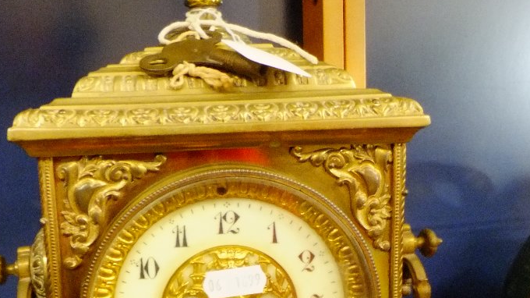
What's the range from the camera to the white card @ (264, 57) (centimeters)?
About 41.9 cm.
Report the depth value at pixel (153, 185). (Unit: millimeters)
It's about 421 mm away.
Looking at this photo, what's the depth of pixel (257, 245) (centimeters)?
Estimated at 43.2 cm.
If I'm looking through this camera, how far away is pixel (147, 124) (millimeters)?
Its depth is about 409 mm.
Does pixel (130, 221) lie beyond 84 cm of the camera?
No.
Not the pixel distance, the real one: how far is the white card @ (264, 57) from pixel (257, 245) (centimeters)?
About 8.2 cm apart.
